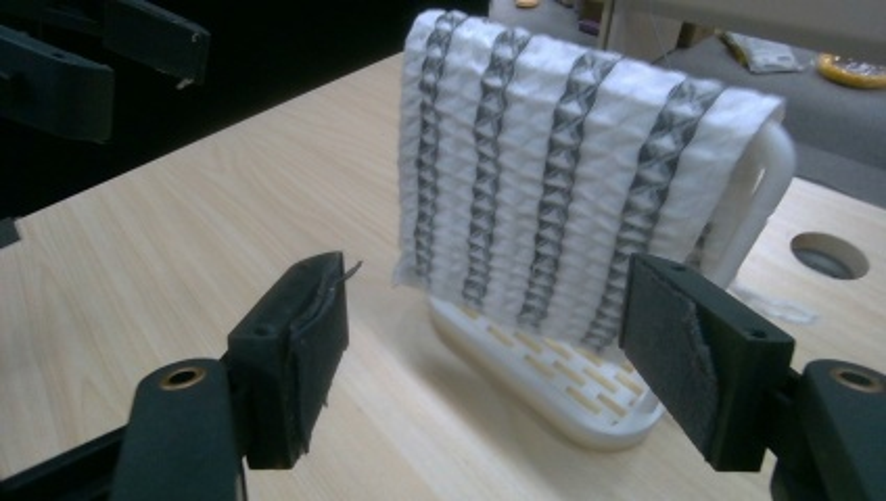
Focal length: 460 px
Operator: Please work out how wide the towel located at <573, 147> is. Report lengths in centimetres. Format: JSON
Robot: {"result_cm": 14}
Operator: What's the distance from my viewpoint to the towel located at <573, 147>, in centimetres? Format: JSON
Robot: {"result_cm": 16}
